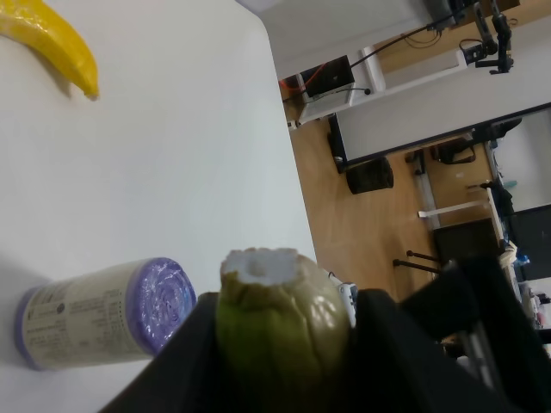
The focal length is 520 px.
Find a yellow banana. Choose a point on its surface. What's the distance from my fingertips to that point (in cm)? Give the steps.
Where the fingertips would meet: at (294, 329), depth ≈ 12.0 cm
Yellow banana: at (52, 39), depth ≈ 44.1 cm
Ahead = object depth - fingertip depth = 44.1 - 12.0 = 32.1 cm
Right of the fingertips ≈ -19.2 cm
Down from the fingertips ≈ -16.8 cm
Straight-line distance = sqrt(ahead^2 + right^2 + down^2) = sqrt(32.1^2 + (-19.2)^2 + (-16.8)^2) = 41.0 cm
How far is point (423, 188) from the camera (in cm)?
584.7
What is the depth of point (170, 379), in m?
0.08
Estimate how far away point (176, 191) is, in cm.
58.1
